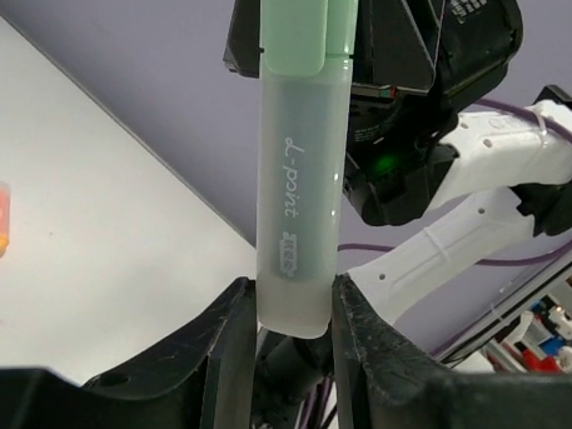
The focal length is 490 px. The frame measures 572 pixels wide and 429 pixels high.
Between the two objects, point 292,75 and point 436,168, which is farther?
point 436,168

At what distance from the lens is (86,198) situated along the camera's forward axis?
1.891 feet

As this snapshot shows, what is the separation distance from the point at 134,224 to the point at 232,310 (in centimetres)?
52.0

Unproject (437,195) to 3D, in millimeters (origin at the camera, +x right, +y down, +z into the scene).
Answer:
(107, -13, 340)

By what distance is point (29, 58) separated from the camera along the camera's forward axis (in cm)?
71.7

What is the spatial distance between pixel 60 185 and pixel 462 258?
17.37 inches

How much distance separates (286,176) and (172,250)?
512 mm

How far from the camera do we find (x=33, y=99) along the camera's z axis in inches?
25.56

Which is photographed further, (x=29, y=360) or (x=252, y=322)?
(x=29, y=360)

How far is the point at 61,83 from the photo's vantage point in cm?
73.2

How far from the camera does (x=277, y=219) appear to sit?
0.132 meters

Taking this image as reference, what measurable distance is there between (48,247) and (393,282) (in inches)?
13.26

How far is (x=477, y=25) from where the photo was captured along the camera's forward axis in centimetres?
25.6

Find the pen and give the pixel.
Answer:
(301, 176)

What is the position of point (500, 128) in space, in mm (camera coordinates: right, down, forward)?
(166, -67, 372)

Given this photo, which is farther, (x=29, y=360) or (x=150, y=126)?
(x=150, y=126)

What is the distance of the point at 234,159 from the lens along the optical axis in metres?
0.805

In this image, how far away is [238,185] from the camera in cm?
81.6
